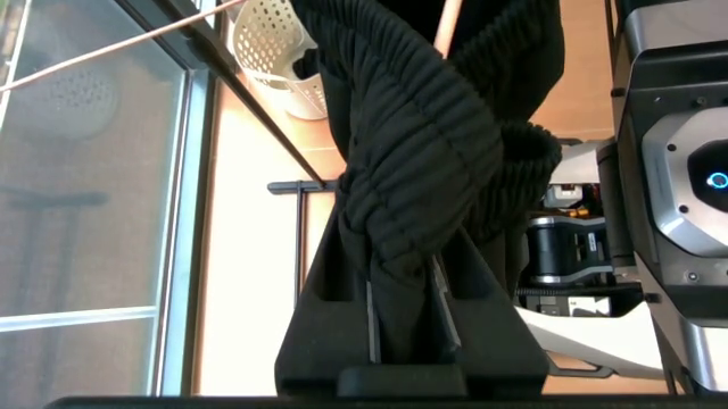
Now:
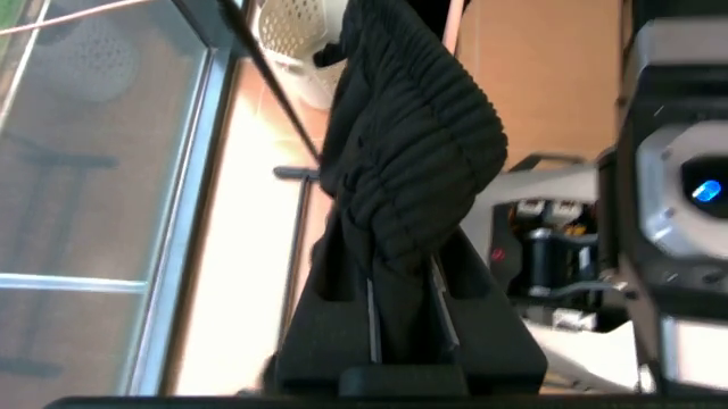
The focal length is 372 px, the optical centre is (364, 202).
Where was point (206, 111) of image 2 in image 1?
[192, 134]
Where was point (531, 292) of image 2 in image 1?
[542, 281]
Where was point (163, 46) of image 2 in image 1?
[140, 73]
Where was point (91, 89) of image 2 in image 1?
[72, 129]
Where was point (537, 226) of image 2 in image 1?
[540, 214]
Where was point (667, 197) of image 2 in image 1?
[677, 191]
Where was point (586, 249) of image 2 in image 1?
[593, 233]
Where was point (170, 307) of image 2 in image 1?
[180, 336]
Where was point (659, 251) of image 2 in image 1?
[677, 248]
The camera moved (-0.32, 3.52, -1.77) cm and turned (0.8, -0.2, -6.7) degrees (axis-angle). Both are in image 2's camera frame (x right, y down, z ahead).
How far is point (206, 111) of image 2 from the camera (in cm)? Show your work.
Match in image 1: (192, 134)
Lens distortion: small
Without the rotation = (192, 134) rotated by (-0.8, 0.2, 6.7) degrees = (203, 120)
Parallax in y = 120 - 111 = 9 px, too small to triangulate
Depth ≈ 133.2 cm
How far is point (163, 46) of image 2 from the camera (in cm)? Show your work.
Match in image 1: (140, 73)
Lens distortion: small
Without the rotation = (140, 73) rotated by (-0.8, 0.2, 6.7) degrees = (159, 54)
Parallax in y = 54 - 46 = 8 px, too small to triangulate
Depth ≈ 117.9 cm
